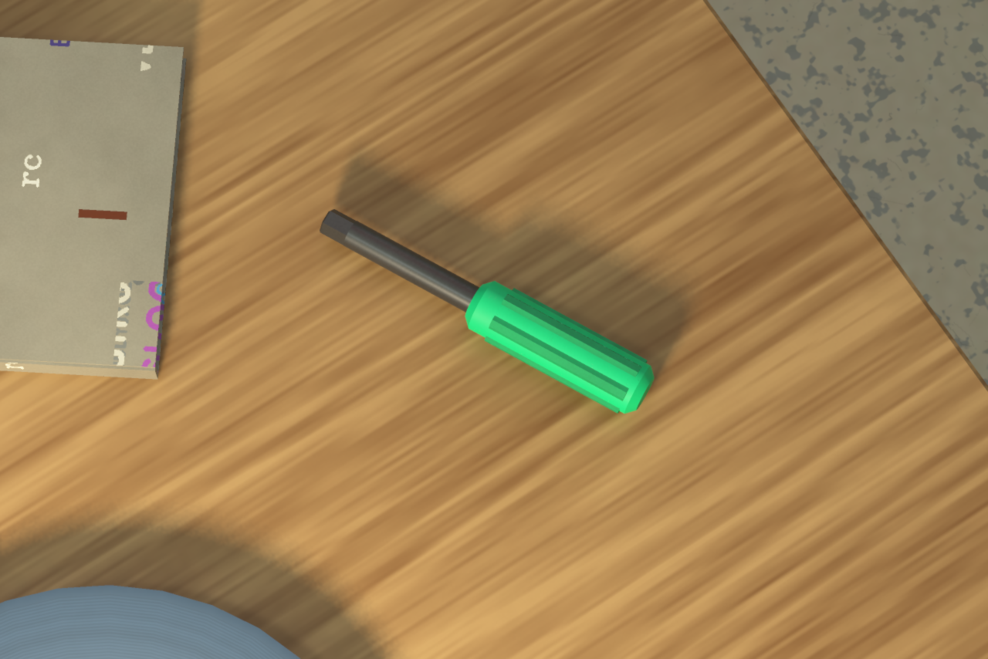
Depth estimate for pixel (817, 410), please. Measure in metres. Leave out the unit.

1.071

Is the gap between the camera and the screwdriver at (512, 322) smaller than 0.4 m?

no

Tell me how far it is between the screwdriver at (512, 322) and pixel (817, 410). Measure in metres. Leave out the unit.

0.111

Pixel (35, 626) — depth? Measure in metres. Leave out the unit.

1.030

